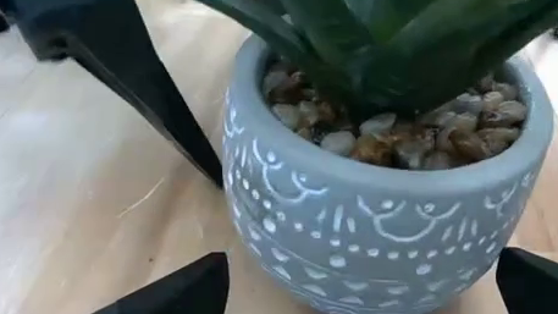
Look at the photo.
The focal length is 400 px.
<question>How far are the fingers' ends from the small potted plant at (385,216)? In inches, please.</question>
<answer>Roughly 1.1 inches</answer>
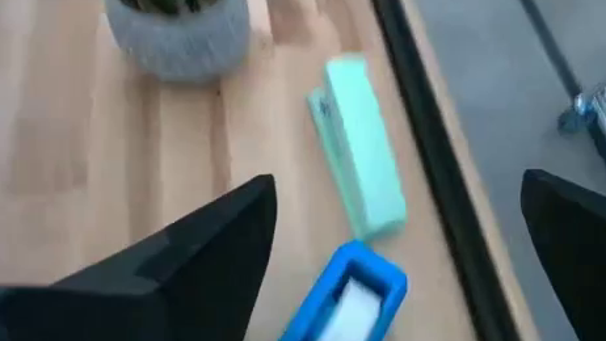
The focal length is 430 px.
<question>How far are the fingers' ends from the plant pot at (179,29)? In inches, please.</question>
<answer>Roughly 9.2 inches</answer>
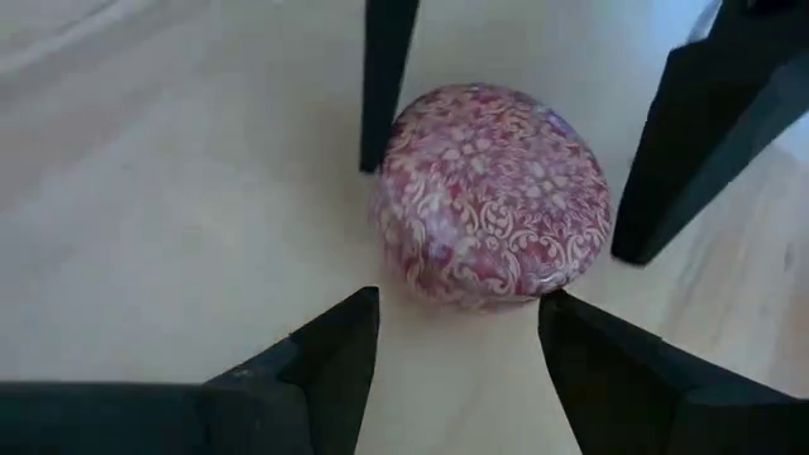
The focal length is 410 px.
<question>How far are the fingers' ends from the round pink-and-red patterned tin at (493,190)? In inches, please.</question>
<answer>Roughly 1.3 inches</answer>
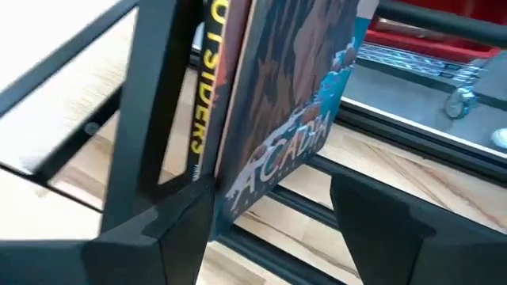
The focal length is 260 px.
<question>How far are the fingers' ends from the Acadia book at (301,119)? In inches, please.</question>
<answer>Roughly 2.7 inches</answer>
